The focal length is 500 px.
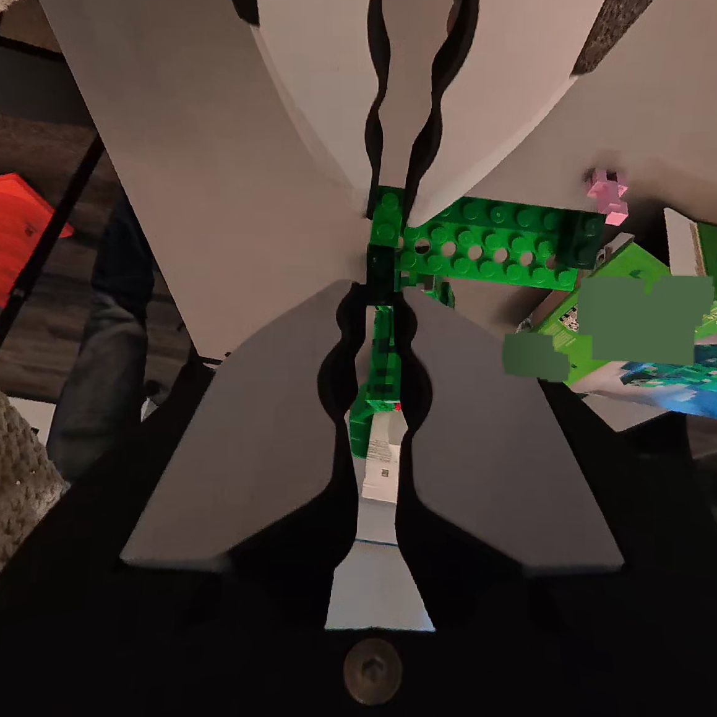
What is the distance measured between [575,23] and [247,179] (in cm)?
37.4

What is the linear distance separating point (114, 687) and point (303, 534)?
0.03 m

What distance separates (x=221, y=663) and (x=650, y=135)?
39.0 centimetres

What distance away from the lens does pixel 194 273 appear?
22.96 inches

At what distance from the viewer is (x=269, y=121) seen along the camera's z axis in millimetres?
360

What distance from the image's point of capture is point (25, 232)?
1.69 meters

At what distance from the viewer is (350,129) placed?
0.11m

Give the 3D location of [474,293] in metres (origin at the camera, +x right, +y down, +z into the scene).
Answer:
(0.127, -0.074, 0.537)

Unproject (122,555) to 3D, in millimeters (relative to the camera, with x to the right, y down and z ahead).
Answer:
(-30, 25, 66)

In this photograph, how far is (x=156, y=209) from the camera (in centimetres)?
48.1

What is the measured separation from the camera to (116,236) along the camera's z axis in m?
1.40

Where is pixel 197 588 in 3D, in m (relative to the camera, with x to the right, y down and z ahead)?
(-0.019, 0.028, 0.063)

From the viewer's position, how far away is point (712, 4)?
244 mm

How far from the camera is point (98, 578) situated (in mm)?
64

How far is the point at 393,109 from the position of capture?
33.4 cm
